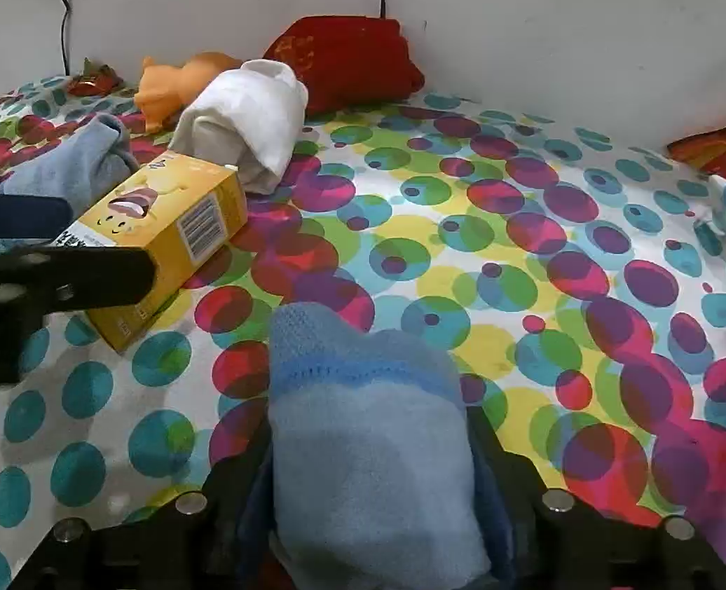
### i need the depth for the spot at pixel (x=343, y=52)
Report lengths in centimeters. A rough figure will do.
I'd estimate 23 cm.

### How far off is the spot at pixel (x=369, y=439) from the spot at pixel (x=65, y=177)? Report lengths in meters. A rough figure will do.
Approximately 0.20 m.

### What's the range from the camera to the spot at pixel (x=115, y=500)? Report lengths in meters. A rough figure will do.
Its depth is about 0.11 m.

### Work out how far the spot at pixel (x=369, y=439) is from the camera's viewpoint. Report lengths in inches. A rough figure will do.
Depth: 3 in.

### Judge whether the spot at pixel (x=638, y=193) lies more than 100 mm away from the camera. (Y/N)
Y

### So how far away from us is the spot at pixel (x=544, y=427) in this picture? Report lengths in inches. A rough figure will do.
Looks like 5 in.

